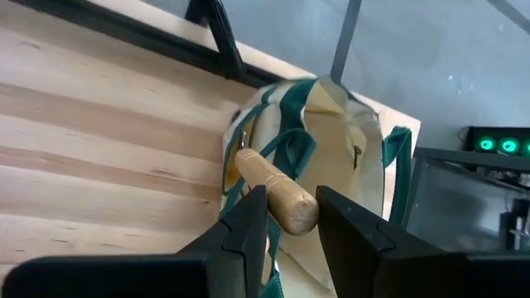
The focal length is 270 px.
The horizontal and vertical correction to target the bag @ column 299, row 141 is 8 millimetres right and 0 millimetres up.
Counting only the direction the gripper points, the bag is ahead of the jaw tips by 66 millimetres.
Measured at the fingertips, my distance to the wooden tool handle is 15 millimetres.
